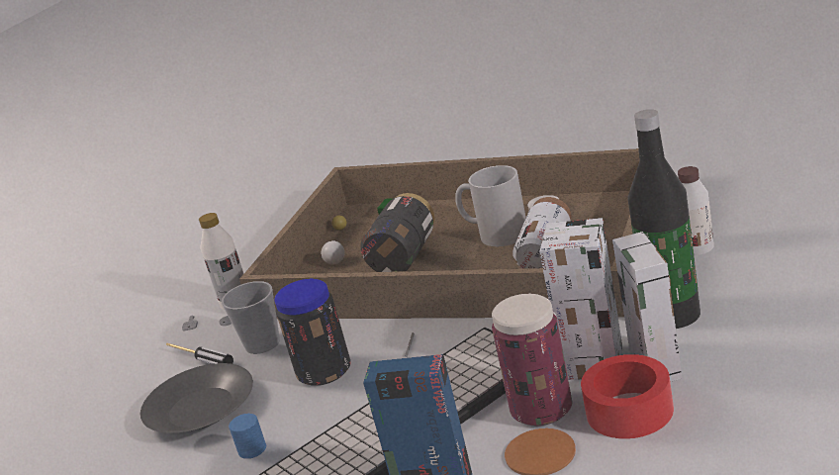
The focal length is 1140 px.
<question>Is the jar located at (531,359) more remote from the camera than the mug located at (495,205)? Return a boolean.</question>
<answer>False</answer>
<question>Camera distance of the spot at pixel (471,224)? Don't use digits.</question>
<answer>One hundred ninety-five centimetres.</answer>
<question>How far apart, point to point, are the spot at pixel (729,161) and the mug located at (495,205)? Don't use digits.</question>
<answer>Forty-four centimetres.</answer>
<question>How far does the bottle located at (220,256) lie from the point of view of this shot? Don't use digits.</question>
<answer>One hundred eighty-two centimetres.</answer>
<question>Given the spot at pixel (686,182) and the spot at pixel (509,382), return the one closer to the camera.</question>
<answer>The spot at pixel (509,382).</answer>
